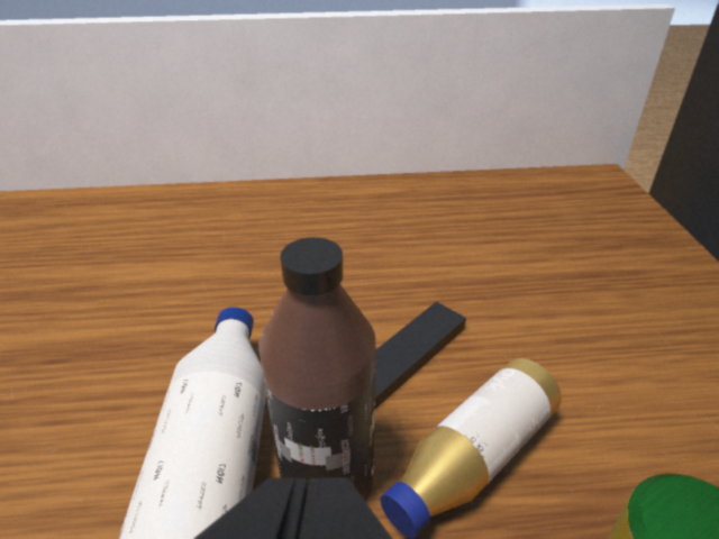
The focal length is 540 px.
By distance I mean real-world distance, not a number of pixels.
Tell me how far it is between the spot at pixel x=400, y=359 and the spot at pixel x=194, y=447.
183 millimetres
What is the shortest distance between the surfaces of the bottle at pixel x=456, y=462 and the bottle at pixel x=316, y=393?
14 millimetres
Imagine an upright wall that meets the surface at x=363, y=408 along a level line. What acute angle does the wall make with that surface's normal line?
90°
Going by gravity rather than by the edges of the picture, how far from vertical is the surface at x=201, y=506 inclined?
63°
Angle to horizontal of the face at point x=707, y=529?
0°
